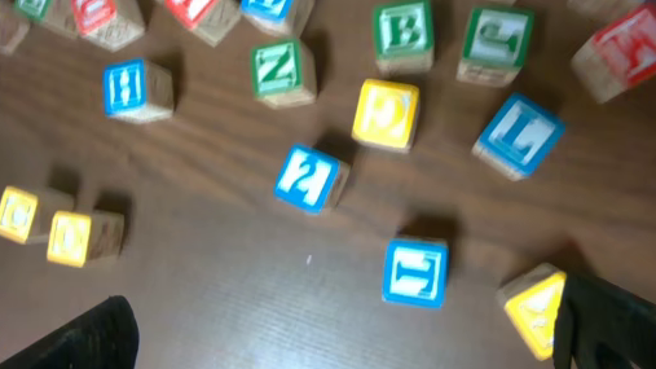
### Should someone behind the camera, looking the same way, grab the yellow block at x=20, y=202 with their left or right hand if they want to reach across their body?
Right

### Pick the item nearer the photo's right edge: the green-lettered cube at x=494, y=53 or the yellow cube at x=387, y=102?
The green-lettered cube

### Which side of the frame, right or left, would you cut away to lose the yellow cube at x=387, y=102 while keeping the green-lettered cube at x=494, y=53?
Left

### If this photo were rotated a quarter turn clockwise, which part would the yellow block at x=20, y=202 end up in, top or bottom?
Top

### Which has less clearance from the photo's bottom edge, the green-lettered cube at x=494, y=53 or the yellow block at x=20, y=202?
The yellow block

